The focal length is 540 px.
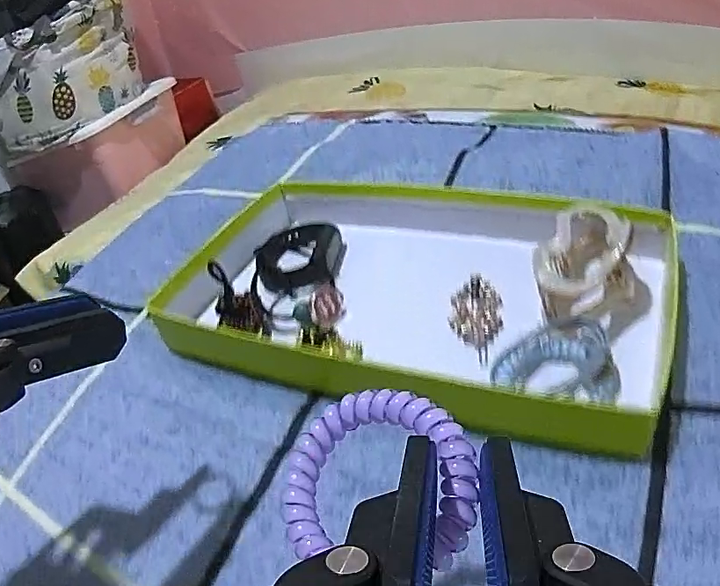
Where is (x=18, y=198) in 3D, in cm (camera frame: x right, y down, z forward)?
(-104.2, -28.8, 137.6)

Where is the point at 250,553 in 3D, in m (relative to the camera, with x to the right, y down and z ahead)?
(-0.049, 0.106, 0.204)

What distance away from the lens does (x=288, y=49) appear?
1.634 m

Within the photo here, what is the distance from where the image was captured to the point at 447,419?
0.134 meters

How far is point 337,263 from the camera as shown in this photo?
35.3 cm

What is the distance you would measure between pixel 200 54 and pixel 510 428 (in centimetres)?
195.6

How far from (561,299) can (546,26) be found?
4.161 feet

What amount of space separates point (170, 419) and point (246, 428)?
0.050 metres

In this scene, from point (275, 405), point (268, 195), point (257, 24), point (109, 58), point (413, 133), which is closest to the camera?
point (275, 405)

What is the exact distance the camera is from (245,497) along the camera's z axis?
0.226 metres

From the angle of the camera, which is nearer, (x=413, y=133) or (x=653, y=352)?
(x=653, y=352)

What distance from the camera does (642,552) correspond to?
16.3cm

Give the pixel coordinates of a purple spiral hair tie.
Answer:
(367,466)

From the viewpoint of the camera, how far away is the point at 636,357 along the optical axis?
236 mm

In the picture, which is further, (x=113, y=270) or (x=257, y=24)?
(x=257, y=24)

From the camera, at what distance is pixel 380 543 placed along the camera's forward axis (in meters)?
0.083

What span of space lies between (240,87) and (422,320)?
176.1cm

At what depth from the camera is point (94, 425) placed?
0.936 feet
